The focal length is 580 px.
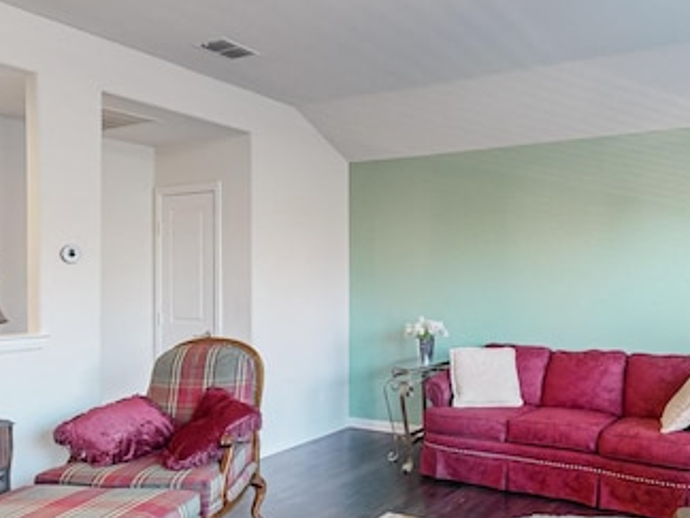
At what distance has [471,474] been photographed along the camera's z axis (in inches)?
143

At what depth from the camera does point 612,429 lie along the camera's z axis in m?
3.17

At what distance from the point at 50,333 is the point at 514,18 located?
3.01 m

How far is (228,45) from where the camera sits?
3.77m

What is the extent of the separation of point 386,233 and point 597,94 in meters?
2.19

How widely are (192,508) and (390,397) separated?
2.78m

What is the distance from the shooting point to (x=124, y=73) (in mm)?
3877

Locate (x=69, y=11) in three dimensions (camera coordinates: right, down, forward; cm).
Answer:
(-137, -128, 344)

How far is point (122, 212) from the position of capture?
523 cm

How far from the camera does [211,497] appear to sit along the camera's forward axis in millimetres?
2676

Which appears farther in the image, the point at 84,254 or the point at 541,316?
the point at 541,316

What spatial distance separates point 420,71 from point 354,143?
4.38 feet

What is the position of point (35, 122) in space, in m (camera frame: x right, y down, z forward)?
(-1.57, -0.71, 3.50)

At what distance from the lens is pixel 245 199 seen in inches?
182

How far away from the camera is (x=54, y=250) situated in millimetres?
3543

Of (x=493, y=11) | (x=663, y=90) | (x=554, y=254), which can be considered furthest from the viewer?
(x=554, y=254)

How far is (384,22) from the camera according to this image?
325cm

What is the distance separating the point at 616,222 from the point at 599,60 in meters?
1.22

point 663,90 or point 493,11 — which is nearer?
point 493,11

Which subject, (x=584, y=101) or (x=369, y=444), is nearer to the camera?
(x=584, y=101)

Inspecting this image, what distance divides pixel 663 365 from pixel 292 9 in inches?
122

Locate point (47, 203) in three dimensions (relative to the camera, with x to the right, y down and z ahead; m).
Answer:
(-1.52, -0.29, 3.52)

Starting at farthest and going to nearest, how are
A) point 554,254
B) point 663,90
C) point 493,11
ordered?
point 554,254, point 663,90, point 493,11
